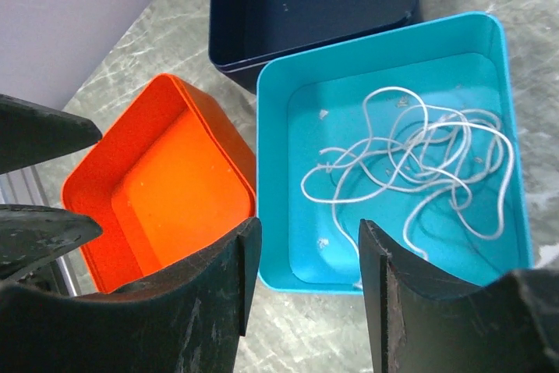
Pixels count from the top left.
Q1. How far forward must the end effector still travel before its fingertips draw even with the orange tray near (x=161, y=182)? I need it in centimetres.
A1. About 16.3 centimetres

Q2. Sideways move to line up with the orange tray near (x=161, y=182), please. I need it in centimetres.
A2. Left 17.5 centimetres

